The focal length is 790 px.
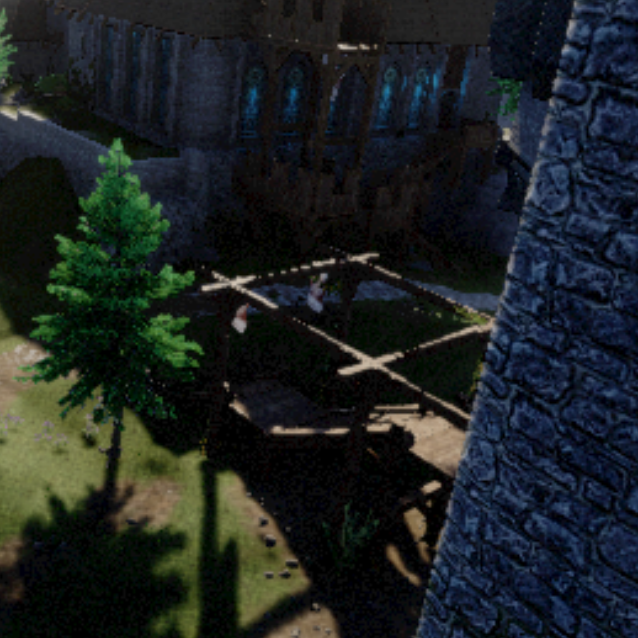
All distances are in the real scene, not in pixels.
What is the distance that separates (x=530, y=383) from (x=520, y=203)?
24.5ft

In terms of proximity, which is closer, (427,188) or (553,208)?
(553,208)

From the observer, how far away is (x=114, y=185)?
22.6 meters

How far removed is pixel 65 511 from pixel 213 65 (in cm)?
2482

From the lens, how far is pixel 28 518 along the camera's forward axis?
23.7m

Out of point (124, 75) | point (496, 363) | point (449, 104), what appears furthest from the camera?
point (449, 104)

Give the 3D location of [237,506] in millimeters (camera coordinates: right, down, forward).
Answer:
(-2796, 5998, 25659)

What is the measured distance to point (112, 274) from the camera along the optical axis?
22985 mm

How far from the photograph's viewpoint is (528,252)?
31.9ft

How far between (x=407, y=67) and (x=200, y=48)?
15.8 metres

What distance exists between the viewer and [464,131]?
170ft

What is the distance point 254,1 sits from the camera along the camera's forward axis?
40.9 m

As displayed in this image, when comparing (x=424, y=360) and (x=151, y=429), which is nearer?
(x=151, y=429)

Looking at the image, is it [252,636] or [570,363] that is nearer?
[570,363]

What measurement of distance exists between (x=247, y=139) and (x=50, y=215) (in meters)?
11.7

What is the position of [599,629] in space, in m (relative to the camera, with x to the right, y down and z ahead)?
(3.17, 3.60, 9.99)

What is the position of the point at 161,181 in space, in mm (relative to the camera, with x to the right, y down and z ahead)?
(-8231, -7131, 39286)

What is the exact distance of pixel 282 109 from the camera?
145 feet

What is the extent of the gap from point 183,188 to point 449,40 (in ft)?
71.7

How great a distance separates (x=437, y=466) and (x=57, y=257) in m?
25.3

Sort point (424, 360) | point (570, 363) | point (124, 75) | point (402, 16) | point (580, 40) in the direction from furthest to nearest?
1. point (402, 16)
2. point (124, 75)
3. point (424, 360)
4. point (570, 363)
5. point (580, 40)

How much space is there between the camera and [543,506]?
1019 centimetres

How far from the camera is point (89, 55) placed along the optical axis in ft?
155
